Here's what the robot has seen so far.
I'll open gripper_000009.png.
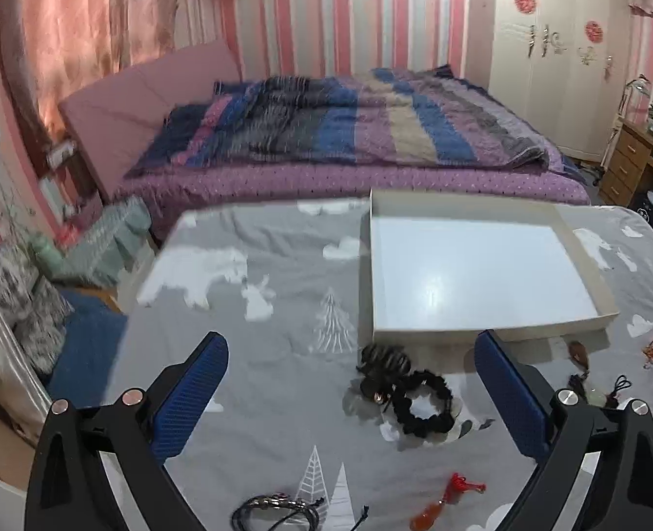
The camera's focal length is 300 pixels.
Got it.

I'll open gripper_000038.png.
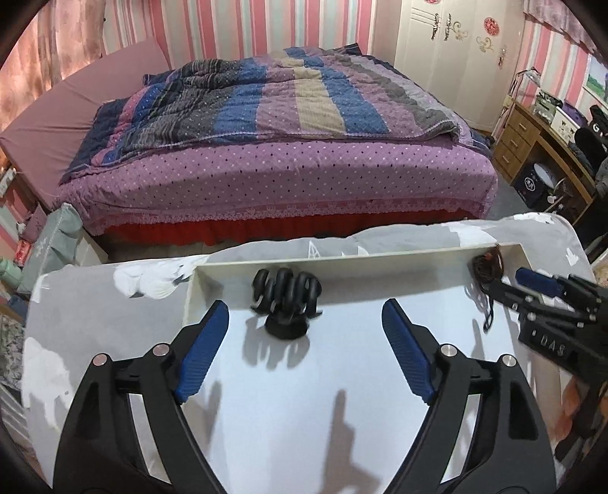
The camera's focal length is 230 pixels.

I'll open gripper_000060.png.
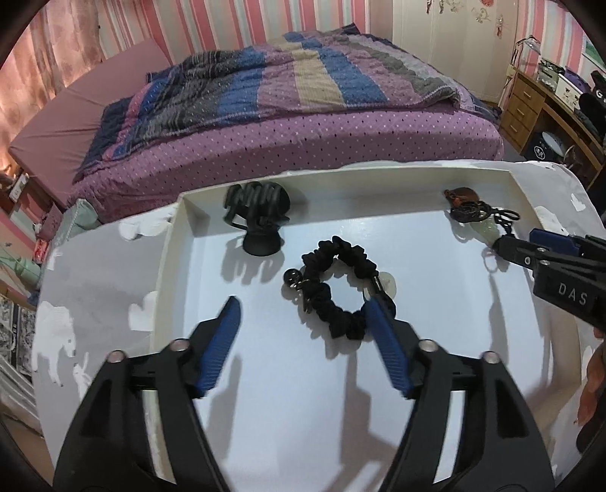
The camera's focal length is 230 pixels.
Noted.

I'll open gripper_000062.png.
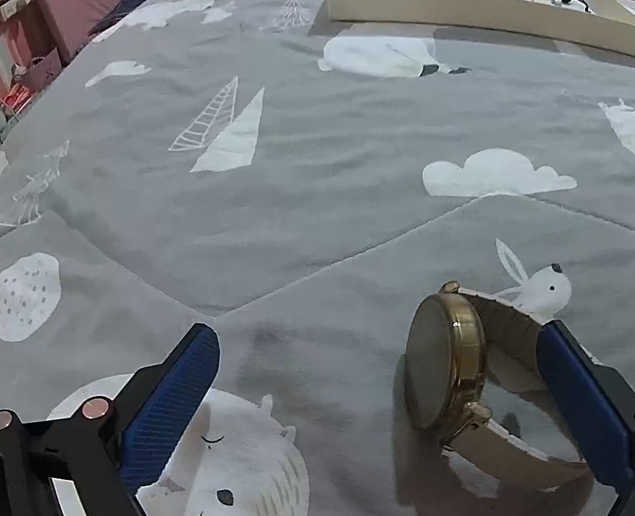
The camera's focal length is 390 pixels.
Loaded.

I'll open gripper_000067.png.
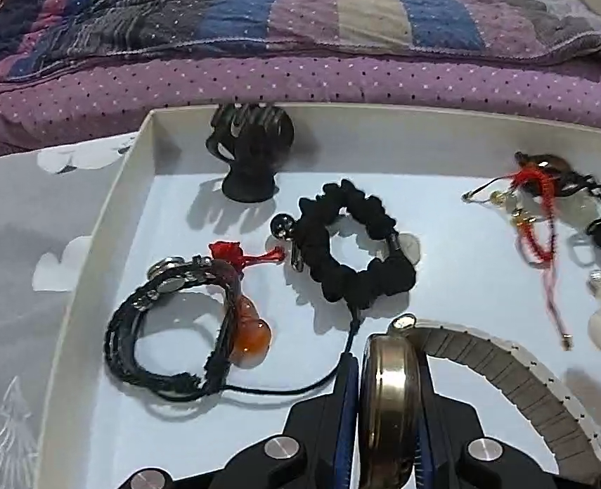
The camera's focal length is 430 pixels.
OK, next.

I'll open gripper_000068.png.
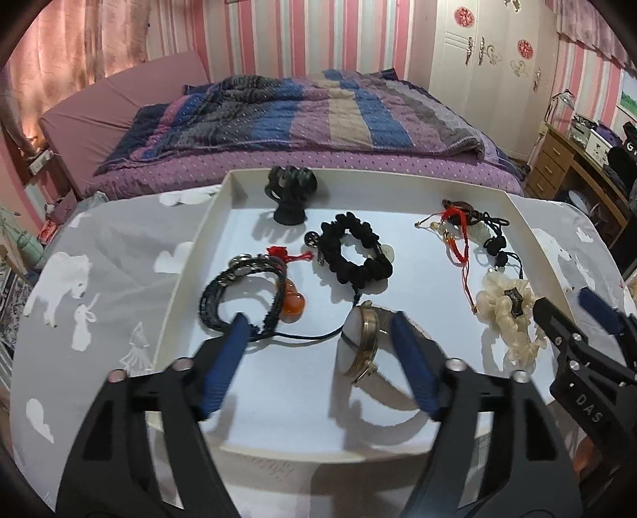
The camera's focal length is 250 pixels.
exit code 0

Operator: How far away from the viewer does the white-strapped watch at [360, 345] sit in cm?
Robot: 12.0 cm
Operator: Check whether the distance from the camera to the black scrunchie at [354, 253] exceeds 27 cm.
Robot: no
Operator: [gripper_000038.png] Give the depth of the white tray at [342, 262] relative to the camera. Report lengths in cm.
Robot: 16.8 cm
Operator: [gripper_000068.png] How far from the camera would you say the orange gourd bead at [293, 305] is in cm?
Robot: 17.2 cm
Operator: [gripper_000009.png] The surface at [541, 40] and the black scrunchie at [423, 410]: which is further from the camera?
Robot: the surface at [541, 40]
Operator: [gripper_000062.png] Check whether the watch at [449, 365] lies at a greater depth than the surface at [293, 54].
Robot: no
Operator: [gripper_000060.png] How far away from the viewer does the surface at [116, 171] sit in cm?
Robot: 76.5 cm
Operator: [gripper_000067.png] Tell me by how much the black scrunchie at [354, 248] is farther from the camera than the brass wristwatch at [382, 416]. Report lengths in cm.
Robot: 13.9 cm
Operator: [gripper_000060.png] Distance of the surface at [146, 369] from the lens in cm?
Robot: 6.2 cm
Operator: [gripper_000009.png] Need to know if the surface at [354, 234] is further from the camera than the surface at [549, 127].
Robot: no
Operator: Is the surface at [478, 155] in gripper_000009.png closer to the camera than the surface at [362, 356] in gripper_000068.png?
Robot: no
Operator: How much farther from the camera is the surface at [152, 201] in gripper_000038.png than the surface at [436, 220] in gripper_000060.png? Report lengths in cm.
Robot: 58.9 cm
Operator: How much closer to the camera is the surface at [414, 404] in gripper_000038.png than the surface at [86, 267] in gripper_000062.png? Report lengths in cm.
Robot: 4.0 cm
